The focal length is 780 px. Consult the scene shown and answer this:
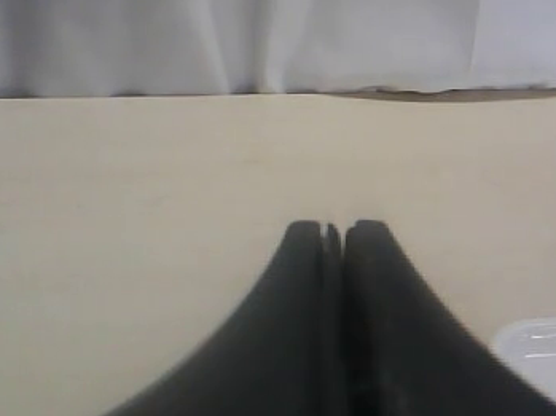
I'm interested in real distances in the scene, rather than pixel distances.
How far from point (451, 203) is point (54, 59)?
0.357 meters

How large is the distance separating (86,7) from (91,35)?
25 millimetres

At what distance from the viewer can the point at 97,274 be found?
1.592 ft

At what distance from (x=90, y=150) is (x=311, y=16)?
21.1 cm

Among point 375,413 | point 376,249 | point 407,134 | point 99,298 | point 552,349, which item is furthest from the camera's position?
point 407,134

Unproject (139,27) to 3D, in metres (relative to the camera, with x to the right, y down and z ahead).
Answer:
(-0.116, -0.151, 0.656)

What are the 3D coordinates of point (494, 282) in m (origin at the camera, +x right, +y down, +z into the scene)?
(0.128, 0.044, 0.466)

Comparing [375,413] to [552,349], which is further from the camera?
[552,349]

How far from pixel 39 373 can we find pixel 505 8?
45.8cm

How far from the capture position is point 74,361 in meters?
0.425

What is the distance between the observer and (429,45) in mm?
660

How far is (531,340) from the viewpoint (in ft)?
1.368

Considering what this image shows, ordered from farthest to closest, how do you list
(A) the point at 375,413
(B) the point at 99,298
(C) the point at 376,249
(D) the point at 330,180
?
(D) the point at 330,180, (B) the point at 99,298, (C) the point at 376,249, (A) the point at 375,413

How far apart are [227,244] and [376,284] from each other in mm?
413

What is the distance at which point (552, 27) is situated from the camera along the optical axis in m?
0.656

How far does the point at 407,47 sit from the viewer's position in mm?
660

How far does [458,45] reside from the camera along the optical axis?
0.661m

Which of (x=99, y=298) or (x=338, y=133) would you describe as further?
(x=338, y=133)

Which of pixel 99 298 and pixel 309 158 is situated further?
pixel 309 158

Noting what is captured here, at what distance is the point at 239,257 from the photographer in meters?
0.495

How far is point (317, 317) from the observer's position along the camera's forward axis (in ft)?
0.292

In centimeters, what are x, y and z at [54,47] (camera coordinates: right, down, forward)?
(-18.6, -13.5, 66.5)

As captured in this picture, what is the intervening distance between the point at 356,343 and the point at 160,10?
23.18 inches
